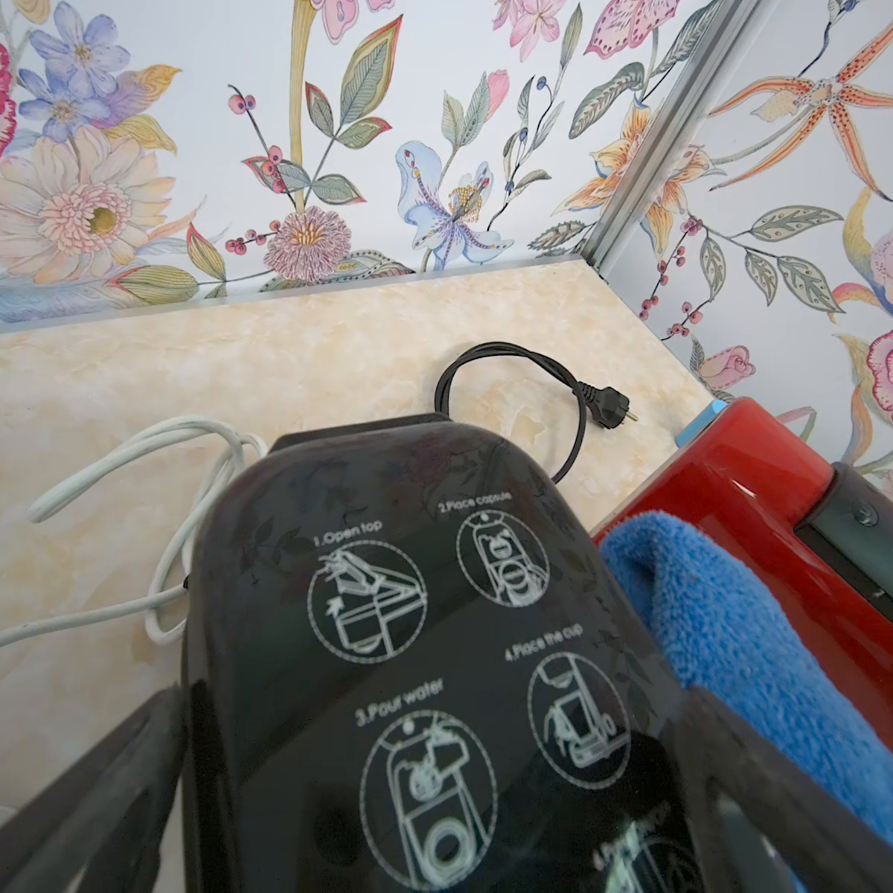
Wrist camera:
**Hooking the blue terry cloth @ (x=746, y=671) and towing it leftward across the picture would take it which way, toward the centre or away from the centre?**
toward the centre

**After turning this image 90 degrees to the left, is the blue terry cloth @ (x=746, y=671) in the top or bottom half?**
top

